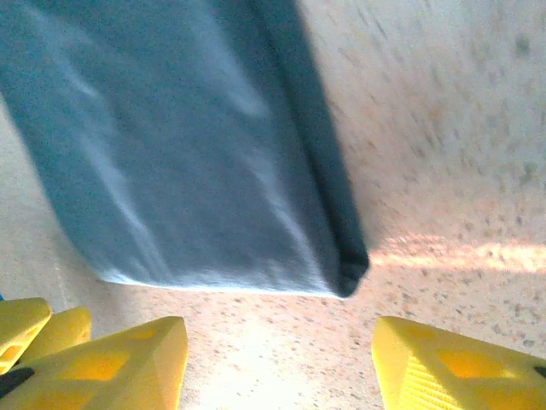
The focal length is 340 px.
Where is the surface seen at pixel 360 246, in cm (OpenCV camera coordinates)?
(3.7, 1.6, 14.3)

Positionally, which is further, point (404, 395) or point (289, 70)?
point (289, 70)

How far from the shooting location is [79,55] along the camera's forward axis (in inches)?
6.26

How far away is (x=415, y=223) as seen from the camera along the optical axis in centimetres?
12.7

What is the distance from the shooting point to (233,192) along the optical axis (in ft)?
0.478

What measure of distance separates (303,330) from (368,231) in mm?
81

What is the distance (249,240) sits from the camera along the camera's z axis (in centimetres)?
15.0

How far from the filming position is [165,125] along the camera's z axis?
0.496ft

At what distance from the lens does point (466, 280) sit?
0.416ft

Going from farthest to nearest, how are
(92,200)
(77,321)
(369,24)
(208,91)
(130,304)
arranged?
(130,304)
(77,321)
(92,200)
(208,91)
(369,24)

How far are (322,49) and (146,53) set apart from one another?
0.246 ft

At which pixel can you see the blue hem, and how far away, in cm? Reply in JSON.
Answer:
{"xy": [214, 170], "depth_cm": 14.7}

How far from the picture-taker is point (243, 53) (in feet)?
0.390

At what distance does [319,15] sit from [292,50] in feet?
0.048

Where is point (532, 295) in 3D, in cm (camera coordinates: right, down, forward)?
(9.1, 3.1, 11.6)

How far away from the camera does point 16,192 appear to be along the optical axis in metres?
0.319

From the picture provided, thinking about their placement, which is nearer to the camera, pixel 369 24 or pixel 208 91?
pixel 369 24

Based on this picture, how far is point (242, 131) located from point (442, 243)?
0.285 feet
